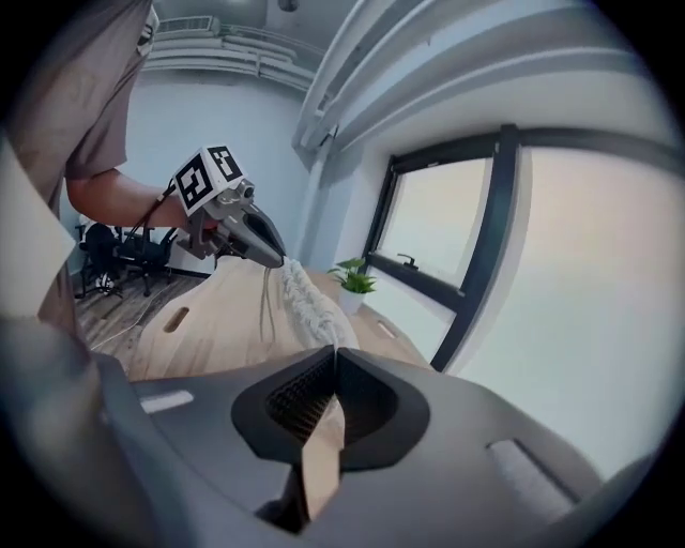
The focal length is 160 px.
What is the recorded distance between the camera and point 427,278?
2.675 ft

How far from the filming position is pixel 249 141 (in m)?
1.333

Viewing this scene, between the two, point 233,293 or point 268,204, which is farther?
point 268,204

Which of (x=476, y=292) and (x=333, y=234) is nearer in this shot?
(x=476, y=292)

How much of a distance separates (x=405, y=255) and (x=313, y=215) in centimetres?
107.9

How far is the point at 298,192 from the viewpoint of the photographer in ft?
5.733

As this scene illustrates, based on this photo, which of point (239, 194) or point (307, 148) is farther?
point (307, 148)

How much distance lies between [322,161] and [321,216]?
0.570 metres

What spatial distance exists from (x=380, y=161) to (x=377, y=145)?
0.123 m

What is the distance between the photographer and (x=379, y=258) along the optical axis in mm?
1191

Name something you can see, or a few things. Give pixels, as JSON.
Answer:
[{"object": "bag", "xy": [311, 304]}]

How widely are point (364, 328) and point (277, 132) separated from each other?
2.129 metres

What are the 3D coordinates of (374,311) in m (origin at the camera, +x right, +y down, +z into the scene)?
(0.135, 0.172, 0.699)

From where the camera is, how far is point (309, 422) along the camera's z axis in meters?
0.081

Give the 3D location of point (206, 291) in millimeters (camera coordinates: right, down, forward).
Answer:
(-480, 66, 469)

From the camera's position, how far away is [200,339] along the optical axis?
288 millimetres

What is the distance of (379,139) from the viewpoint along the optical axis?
910 millimetres

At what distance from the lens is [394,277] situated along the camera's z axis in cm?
104.9
